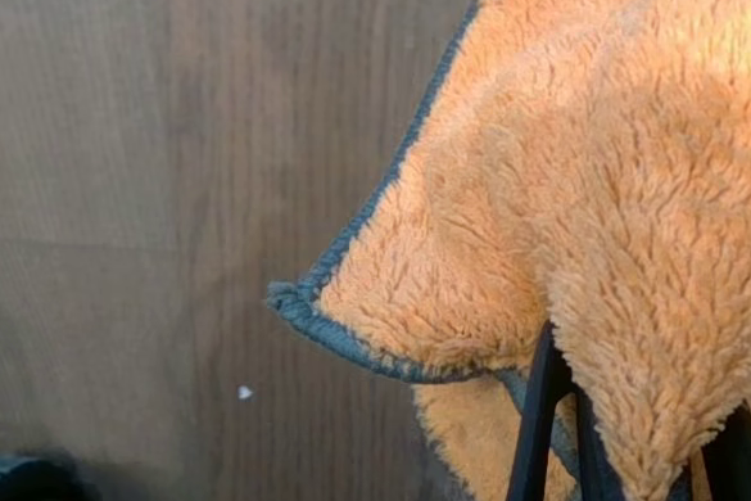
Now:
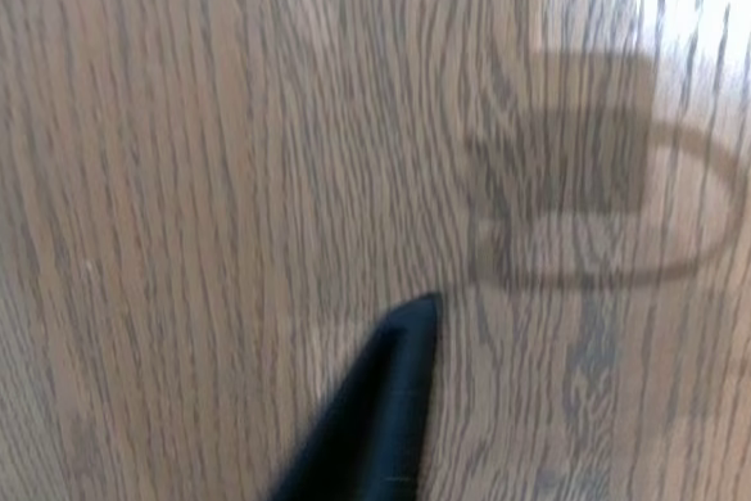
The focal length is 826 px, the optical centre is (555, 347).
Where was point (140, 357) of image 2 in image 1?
[252, 9]
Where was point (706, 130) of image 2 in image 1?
out of view
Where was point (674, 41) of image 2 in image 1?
out of view
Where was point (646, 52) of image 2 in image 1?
out of view
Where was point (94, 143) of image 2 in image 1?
out of view
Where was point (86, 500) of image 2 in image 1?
[182, 162]
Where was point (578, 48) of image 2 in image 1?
out of view
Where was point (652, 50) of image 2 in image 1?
out of view
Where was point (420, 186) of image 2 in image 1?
out of view
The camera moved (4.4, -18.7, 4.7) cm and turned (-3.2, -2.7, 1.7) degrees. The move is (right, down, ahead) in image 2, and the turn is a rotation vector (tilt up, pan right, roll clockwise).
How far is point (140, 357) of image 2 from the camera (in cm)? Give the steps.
In image 1: (252, 9)
Lens distortion: small
Without the rotation = (252, 9) rotated by (3.2, 2.7, -1.7) degrees = (278, -31)
Parallax in y = -31 - 357 = -388 px
Pixels from centre = -31 - 347 = -378 px
Depth = (focal length * move down - pixels from centre * move ahead) / parallax = (826 * (-18.7) - (-378) * 4.7) / (-388) = (-15446.2 - (-1776.6)) / (-388) = -13669.6 / (-388) = 35.2 cm
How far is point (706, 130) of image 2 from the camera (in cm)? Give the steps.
In image 1: out of view, so can't triangulate
Estimated depth ≈ 29.8 cm
